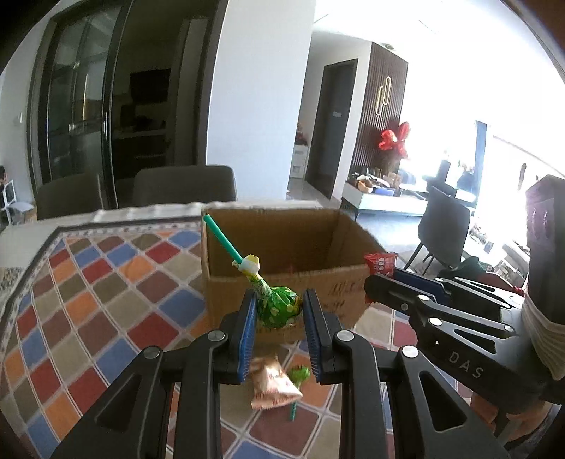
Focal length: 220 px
From the camera, how far is point (369, 116)? Measure in m.
approx. 2.17 m

From the camera, how far is point (248, 191)? Measure in m.
approx. 1.51 m

From the camera, how far is point (342, 279)? Measure in m.
approx. 0.24 m

From the camera, how far is point (412, 227)? Measure in m.
approx. 2.65 m

From the camera, how far is point (339, 178)? Measure in m.
approx. 2.77 m

